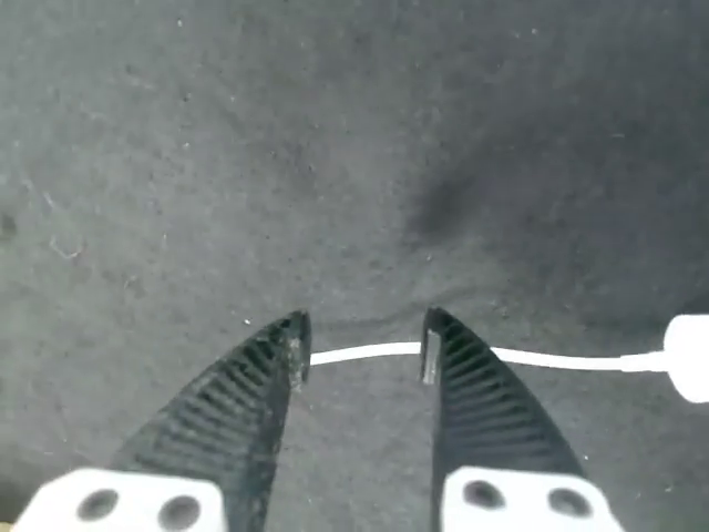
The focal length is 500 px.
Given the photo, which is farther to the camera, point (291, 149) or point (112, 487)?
point (291, 149)

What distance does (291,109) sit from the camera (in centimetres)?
13.2

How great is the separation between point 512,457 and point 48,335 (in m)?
0.160

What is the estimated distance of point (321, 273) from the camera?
0.495 feet

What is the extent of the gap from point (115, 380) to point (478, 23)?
6.36 inches

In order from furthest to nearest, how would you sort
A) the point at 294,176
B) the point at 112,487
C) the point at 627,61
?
the point at 294,176 > the point at 627,61 > the point at 112,487

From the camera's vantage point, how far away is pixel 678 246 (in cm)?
13.3

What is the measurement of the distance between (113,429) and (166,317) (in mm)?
58

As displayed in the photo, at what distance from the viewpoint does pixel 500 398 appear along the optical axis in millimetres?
97

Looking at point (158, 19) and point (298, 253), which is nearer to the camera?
point (158, 19)

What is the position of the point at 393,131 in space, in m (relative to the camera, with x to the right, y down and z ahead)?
(0.012, -0.033, 0.131)

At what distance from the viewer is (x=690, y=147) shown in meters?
0.123

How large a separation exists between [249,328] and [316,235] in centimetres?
4.1

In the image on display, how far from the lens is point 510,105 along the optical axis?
0.124 meters

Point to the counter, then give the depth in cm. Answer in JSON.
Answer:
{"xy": [332, 133], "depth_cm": 13.3}

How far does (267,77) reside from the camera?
0.129 m

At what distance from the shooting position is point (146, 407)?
7.19 inches

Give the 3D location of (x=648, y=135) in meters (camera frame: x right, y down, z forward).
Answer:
(0.073, -0.030, 0.123)
